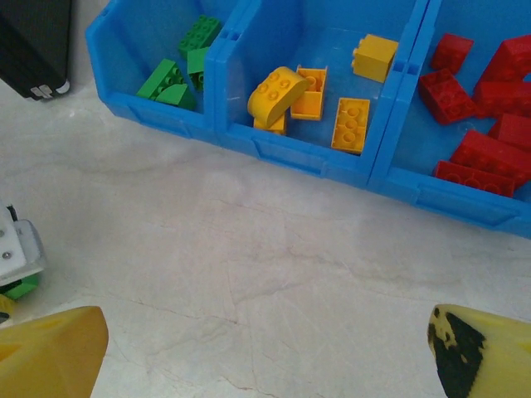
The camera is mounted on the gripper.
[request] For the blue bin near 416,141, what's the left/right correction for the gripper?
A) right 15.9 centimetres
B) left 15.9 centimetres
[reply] A
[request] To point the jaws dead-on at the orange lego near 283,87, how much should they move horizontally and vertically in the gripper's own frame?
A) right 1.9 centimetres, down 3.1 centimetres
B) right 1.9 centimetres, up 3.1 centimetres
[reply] B
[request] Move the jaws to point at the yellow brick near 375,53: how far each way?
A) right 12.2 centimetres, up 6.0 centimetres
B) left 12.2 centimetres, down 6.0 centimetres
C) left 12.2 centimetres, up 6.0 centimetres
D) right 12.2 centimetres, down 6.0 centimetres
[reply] A
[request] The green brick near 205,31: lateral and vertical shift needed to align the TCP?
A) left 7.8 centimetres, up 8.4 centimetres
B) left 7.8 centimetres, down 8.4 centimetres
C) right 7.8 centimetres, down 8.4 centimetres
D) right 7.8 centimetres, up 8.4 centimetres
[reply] A
